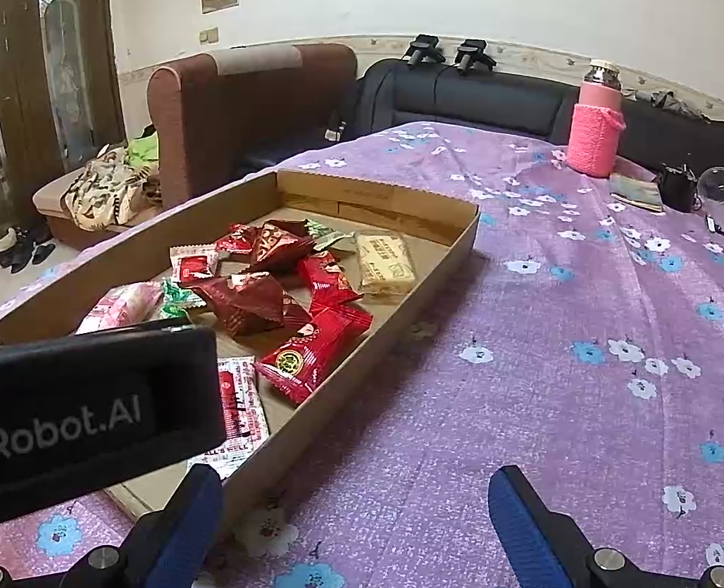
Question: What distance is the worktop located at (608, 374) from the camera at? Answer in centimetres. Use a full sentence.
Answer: The estimated depth of the worktop located at (608, 374) from the camera is 22.7 cm.

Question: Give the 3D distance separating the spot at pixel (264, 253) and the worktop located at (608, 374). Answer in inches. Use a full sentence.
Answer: Measured point to point, the spot at pixel (264, 253) and the worktop located at (608, 374) are 9.3 in apart.

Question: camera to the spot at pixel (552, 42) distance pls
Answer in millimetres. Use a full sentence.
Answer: From where the picture was taken, the spot at pixel (552, 42) is about 1422 mm away.

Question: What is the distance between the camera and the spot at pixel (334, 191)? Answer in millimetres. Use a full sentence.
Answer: The distance between the lens and the spot at pixel (334, 191) is 391 mm.

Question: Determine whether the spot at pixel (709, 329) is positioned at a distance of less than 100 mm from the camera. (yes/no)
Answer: no

